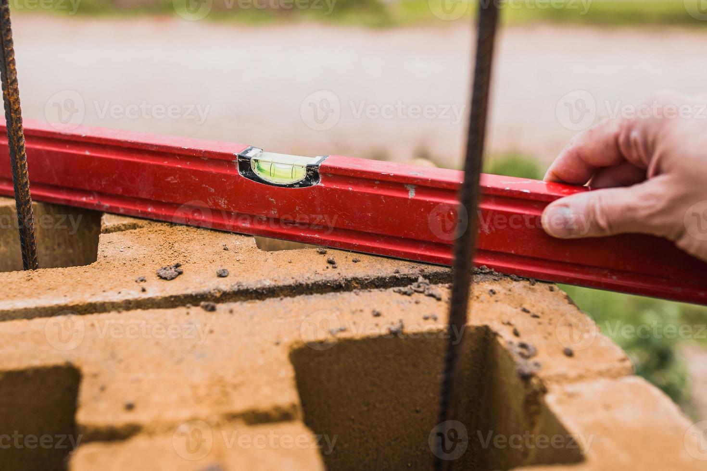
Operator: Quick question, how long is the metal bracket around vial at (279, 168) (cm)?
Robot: 5.0 centimetres
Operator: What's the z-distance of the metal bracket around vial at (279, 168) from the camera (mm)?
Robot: 512 millimetres
